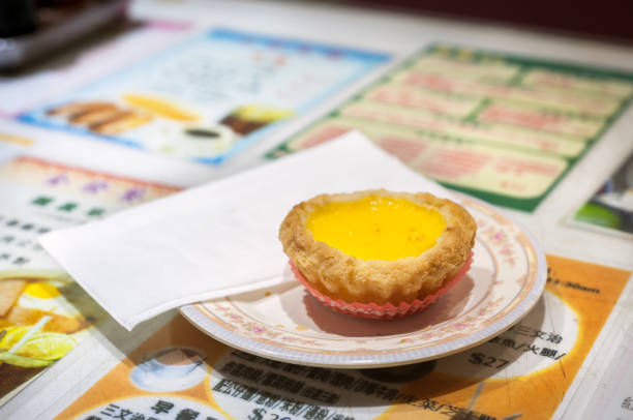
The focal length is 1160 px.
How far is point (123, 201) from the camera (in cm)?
58.5
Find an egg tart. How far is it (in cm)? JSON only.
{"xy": [379, 249], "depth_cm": 45.3}
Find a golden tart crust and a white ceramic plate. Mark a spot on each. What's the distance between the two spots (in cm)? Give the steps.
Golden tart crust: at (379, 272), depth ~ 42.8 cm
White ceramic plate: at (389, 340), depth ~ 42.4 cm
Offset across the image ~ 2.5 cm
Depth offset = 42.8 - 42.4 = 0.4 cm
Total distance = sqrt(offset across the image**2 + depth offset**2) = sqrt(2.5**2 + 0.4**2) = 2.5 cm
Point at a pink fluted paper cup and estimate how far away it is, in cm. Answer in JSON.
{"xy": [387, 307], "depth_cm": 43.5}
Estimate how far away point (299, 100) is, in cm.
71.8
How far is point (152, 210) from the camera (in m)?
0.506
